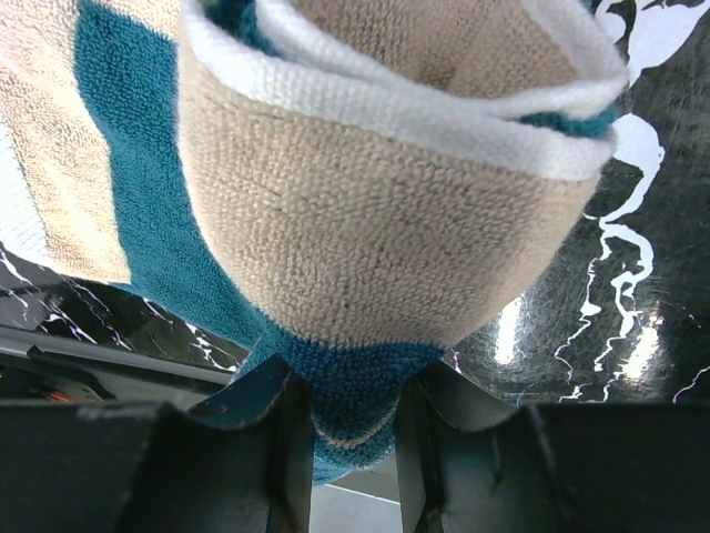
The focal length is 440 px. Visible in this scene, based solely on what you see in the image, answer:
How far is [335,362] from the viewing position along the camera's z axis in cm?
9.6

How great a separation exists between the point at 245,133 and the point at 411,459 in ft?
0.220

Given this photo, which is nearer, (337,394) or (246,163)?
(246,163)

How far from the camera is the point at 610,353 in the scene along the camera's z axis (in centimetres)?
18.0

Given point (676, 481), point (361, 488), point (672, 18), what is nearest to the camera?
point (676, 481)

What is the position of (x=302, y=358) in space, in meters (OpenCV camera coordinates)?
(-0.013, 0.019, 0.097)

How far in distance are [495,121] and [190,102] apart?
53 mm

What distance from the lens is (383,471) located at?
33.3cm

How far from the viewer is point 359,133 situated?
7.1 cm

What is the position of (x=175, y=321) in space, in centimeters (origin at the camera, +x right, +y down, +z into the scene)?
(-11.3, 3.1, 26.8)

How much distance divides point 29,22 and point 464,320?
0.474ft

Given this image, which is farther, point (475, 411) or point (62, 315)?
point (62, 315)

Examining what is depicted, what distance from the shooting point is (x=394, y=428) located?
11.8 centimetres

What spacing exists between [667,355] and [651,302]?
0.032 metres

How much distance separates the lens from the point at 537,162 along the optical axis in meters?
0.073

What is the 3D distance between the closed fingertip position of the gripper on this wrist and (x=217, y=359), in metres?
0.171

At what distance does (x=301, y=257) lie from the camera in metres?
0.082

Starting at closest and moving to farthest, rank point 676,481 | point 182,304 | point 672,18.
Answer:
point 676,481
point 672,18
point 182,304

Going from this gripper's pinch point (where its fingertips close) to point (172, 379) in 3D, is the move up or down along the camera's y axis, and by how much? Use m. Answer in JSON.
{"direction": "down", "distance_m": 0.065}

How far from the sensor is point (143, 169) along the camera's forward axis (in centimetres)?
15.2

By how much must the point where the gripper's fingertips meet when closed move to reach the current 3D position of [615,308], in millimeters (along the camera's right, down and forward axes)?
(98, -5, 13)

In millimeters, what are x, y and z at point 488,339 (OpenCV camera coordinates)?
(58, 31, 196)

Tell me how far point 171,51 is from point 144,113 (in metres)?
0.025

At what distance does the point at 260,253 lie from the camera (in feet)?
0.277

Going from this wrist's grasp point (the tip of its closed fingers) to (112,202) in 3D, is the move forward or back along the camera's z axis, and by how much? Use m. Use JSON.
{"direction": "forward", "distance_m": 0.020}

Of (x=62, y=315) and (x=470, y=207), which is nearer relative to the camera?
(x=470, y=207)

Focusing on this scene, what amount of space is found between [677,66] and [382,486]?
0.345m
